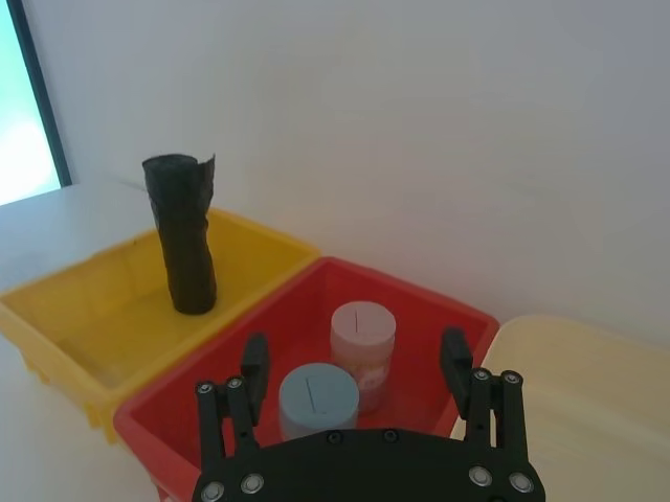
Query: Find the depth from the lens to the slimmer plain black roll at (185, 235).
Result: 38.5 centimetres or so.
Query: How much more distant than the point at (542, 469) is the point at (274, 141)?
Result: Estimated 19.7 centimetres.
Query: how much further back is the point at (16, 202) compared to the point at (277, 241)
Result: Something like 19.8 centimetres.
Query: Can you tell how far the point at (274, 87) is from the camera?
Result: Depth: 47.3 centimetres.
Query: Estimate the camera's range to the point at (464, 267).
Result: I'd say 43.5 centimetres.
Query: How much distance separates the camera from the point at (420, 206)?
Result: Its depth is about 43.4 centimetres.
